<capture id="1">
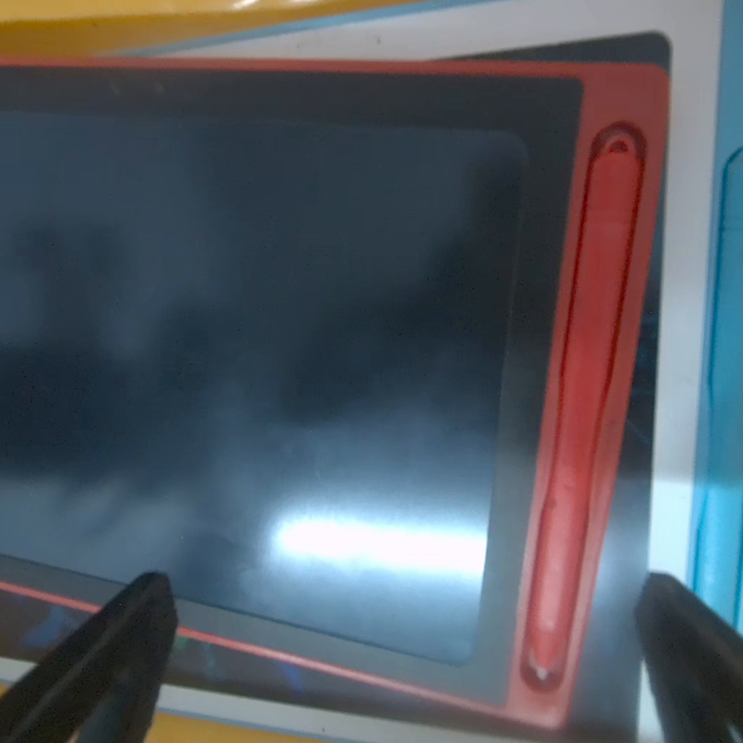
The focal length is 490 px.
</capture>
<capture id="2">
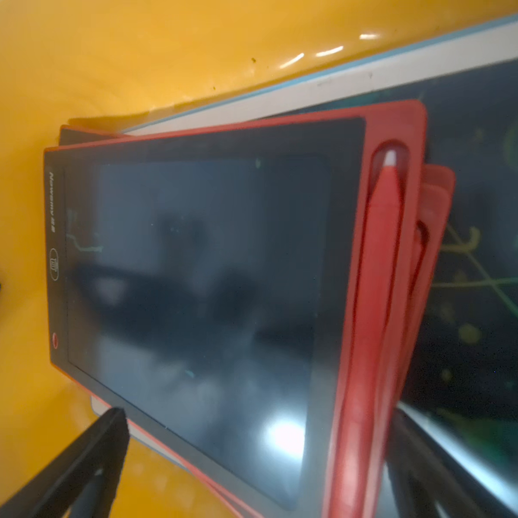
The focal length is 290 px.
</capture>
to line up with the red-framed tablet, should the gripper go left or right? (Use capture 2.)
right
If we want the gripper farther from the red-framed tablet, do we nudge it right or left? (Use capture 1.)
right
